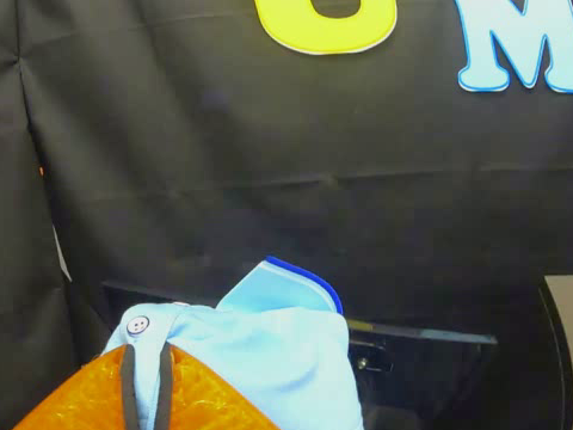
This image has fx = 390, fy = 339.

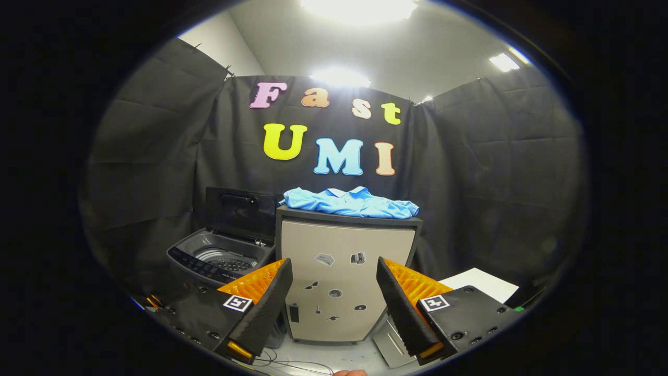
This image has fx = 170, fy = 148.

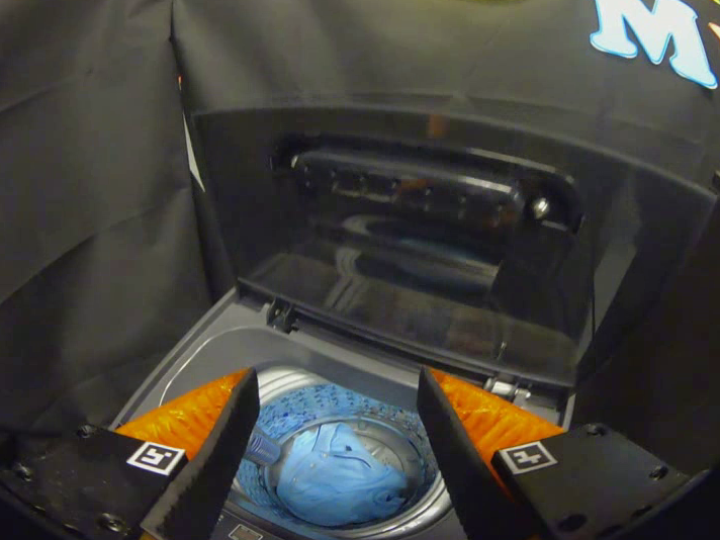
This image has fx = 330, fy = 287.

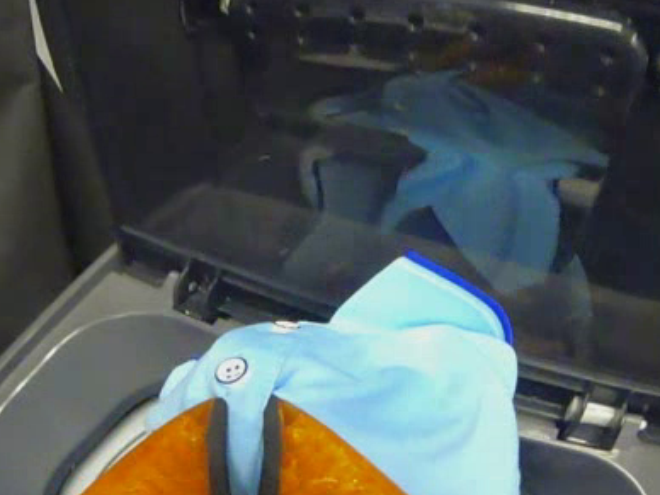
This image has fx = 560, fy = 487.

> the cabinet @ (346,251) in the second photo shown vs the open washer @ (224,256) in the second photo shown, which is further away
the open washer
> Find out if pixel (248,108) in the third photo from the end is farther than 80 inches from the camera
no
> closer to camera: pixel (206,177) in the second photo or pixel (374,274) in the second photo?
pixel (374,274) in the second photo
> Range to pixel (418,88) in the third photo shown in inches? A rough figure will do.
22 inches
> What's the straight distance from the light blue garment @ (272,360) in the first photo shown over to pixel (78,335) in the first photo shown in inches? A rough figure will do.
32 inches
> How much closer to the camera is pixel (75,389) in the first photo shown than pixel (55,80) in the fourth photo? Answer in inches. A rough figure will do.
22 inches
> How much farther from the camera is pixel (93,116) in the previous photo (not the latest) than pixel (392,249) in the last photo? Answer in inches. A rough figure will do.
5 inches
